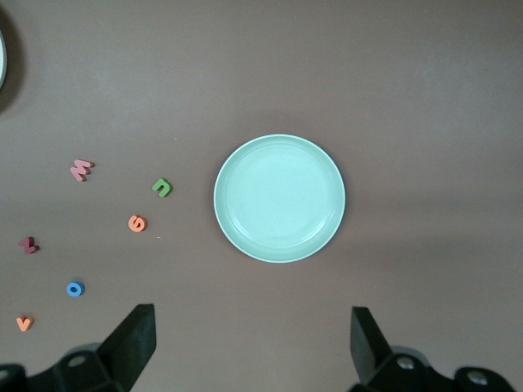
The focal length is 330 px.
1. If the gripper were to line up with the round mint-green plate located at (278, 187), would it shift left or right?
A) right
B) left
A)
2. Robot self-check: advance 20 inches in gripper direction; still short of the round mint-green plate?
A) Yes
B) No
B)
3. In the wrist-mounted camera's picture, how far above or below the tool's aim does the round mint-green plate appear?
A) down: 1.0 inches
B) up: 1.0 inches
B)
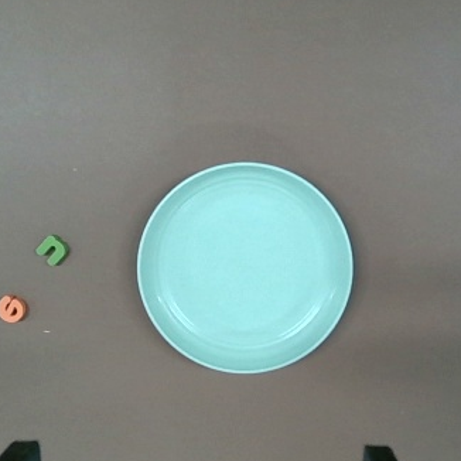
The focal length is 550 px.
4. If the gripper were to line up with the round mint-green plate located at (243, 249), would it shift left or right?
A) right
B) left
A)
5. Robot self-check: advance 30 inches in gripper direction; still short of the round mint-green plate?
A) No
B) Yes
A)
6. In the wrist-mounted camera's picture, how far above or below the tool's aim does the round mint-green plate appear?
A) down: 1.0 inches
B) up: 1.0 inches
B)
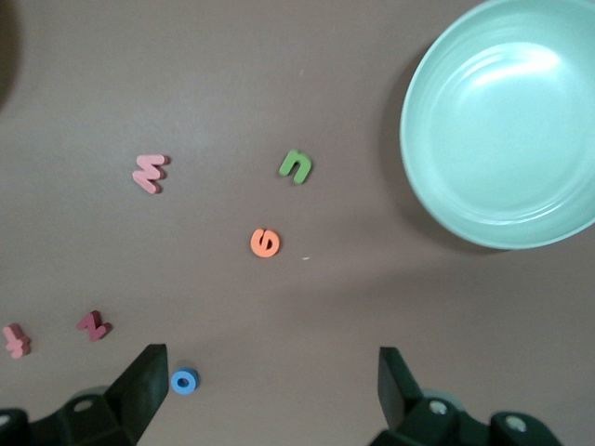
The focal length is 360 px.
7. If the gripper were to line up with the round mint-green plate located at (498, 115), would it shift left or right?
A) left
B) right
B)
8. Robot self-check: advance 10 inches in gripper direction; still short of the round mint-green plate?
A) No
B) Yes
A)
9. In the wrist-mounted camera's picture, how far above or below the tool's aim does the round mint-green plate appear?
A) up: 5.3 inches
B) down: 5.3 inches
A)
